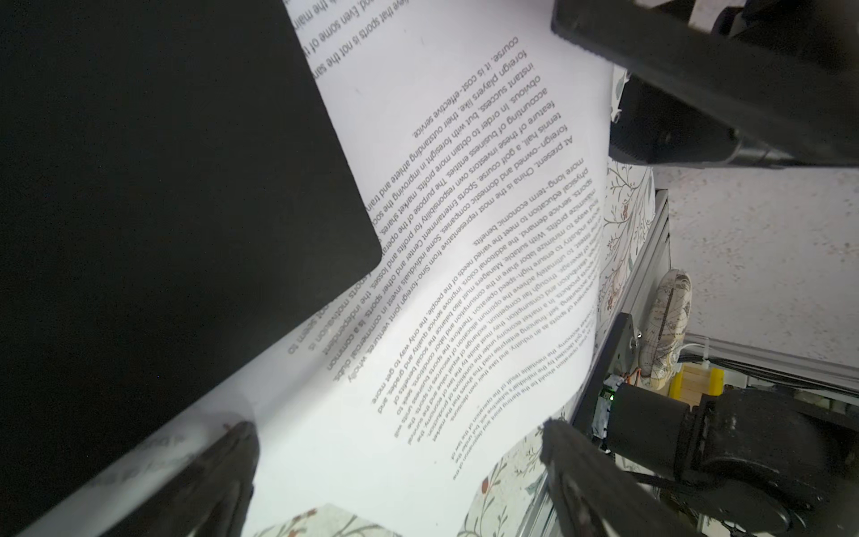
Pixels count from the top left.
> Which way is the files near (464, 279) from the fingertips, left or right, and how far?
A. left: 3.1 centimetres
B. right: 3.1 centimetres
B. right: 3.1 centimetres
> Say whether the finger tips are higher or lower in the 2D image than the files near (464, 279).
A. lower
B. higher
A. lower
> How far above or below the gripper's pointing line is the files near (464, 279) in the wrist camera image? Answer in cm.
Up: 1.6 centimetres.
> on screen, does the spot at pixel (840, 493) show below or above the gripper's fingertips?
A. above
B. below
B. below
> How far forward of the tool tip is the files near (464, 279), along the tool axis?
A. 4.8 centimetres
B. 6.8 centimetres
B. 6.8 centimetres
